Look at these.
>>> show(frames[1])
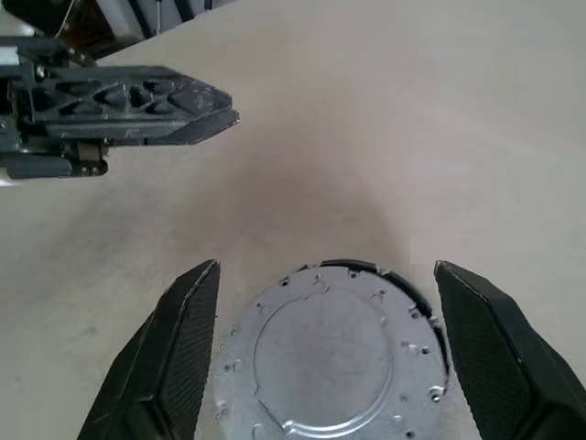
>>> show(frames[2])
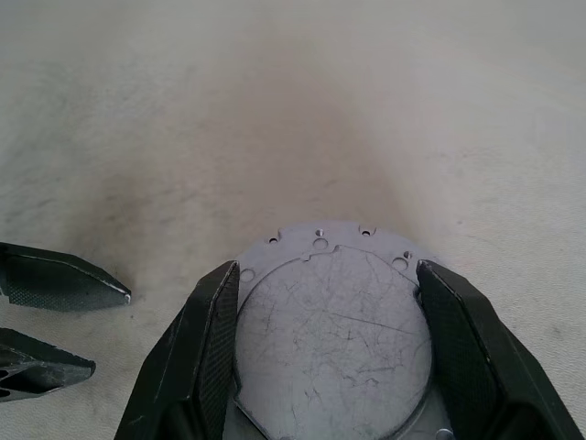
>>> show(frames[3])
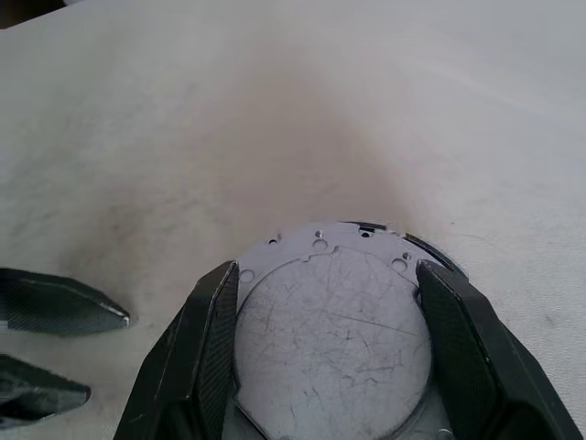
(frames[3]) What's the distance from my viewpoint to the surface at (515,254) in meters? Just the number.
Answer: 0.129
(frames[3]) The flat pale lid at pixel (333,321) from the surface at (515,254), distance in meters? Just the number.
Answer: 0.080
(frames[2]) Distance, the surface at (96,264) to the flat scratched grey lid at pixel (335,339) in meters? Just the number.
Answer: 0.112
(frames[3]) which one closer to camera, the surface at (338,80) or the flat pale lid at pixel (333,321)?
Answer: flat pale lid at pixel (333,321)
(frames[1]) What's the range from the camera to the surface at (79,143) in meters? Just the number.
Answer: 0.136
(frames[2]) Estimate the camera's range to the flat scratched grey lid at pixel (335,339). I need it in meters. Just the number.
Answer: 0.090
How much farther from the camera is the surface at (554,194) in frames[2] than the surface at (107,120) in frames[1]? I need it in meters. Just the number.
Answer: 0.024
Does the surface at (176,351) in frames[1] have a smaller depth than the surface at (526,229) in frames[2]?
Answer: Yes
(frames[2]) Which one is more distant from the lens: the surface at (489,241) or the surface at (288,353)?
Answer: surface at (489,241)
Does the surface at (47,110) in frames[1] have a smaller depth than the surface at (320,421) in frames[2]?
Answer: No
